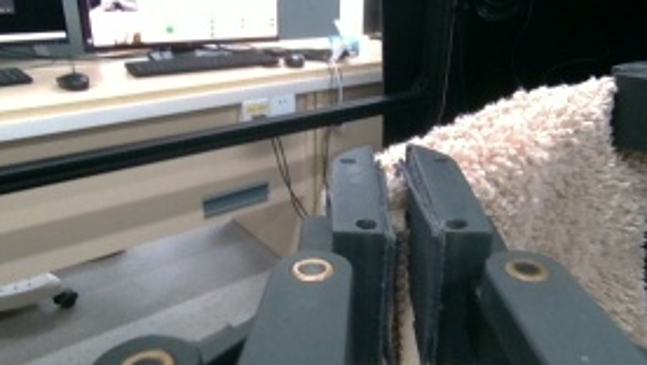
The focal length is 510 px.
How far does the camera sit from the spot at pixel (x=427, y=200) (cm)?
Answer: Depth: 8.7 centimetres.
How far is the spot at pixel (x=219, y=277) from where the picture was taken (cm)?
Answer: 180.5 centimetres, roughly.
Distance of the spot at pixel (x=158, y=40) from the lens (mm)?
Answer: Around 1544 millimetres.
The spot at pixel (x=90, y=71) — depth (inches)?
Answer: Close to 55.7 inches.
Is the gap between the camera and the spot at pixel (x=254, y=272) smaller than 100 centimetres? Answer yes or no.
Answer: no
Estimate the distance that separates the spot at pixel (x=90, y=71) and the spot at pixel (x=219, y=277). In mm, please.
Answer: My estimate is 802 millimetres.
